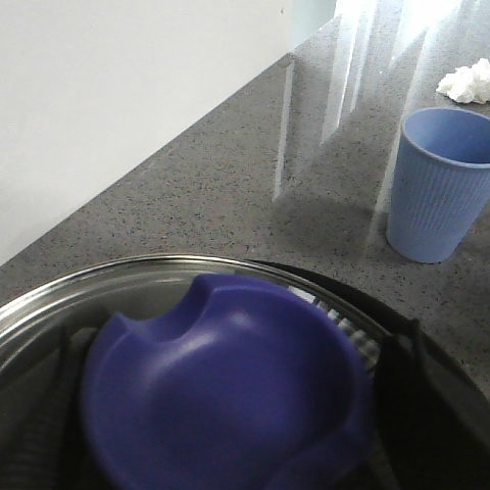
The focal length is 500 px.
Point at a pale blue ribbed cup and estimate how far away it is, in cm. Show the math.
Location: (452, 194)
Edge pixels: (390, 244), (477, 113)
Span in pixels = sqrt((477 - 390)**2 + (244 - 113)**2) = 157 px
True span ~ 12.1 cm
Depth = focal length * true span / span in pixels = 500 * 12.1 / 157 = 38.5 cm
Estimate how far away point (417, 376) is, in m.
0.088
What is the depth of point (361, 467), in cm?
9.4
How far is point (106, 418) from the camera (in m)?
0.090
